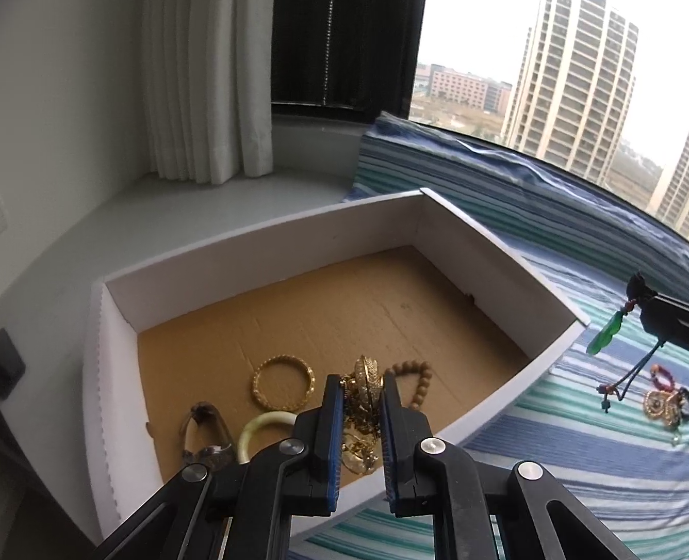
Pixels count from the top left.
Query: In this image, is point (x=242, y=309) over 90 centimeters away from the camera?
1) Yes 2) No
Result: 2
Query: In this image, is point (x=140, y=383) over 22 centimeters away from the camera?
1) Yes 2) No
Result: 1
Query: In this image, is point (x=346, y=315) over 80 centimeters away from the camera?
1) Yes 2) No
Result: 2
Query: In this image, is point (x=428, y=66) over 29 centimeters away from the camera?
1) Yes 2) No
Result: 1
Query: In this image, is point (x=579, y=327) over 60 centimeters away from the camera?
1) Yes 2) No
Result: 2
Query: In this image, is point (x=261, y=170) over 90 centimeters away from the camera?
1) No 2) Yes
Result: 1
